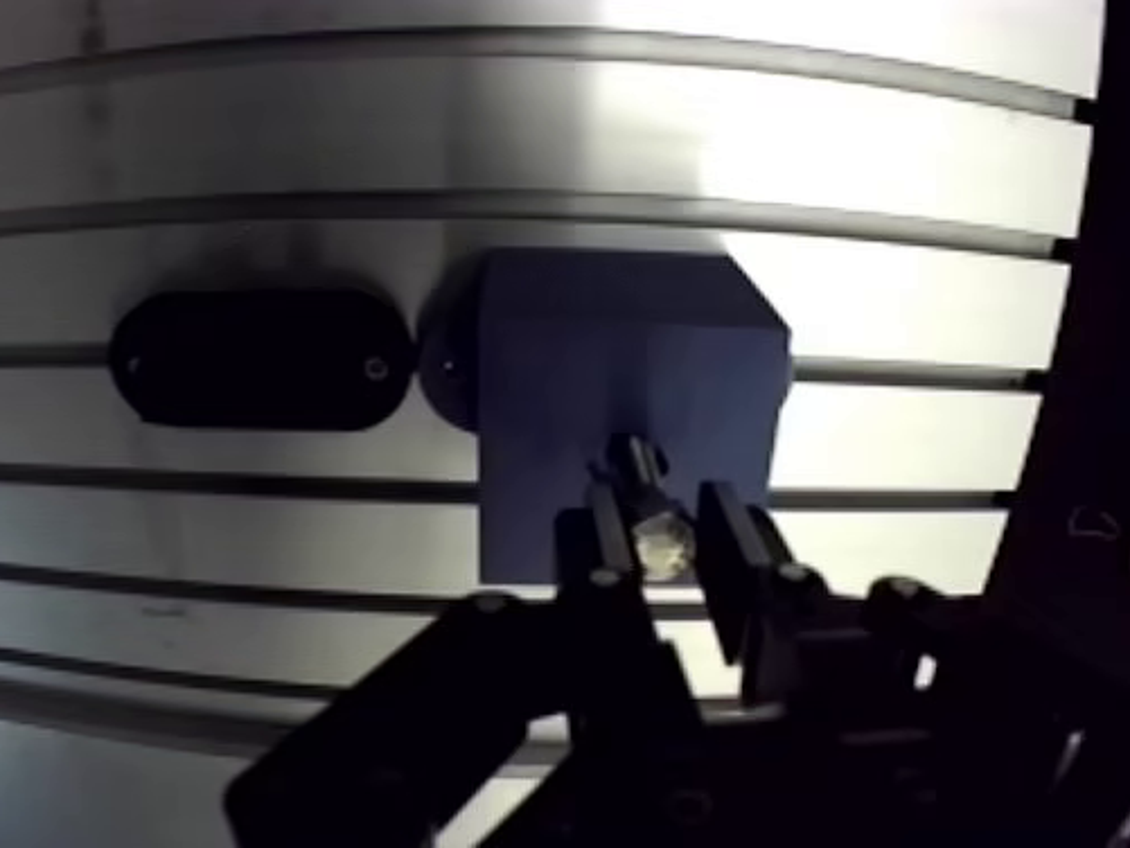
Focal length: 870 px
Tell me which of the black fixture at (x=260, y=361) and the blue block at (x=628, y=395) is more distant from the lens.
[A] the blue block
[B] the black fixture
B
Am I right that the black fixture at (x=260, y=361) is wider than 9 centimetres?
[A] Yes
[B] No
B
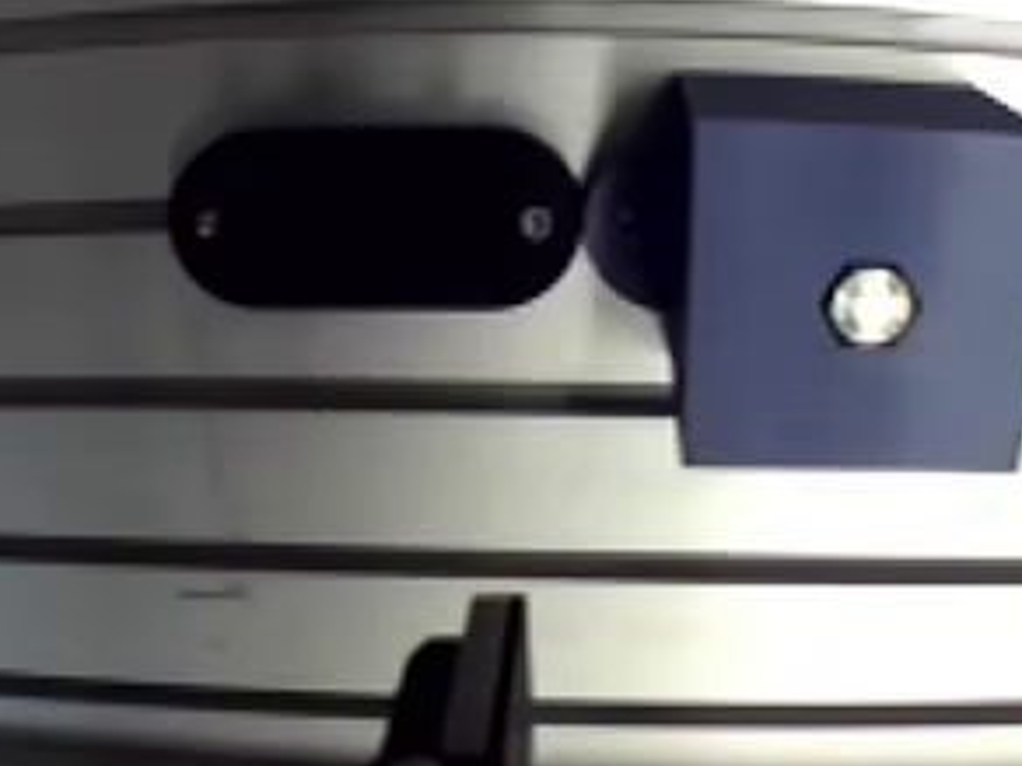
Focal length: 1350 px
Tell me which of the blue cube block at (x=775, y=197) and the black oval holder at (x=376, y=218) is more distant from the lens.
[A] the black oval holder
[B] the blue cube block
A
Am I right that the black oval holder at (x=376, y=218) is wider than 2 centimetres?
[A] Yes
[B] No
A
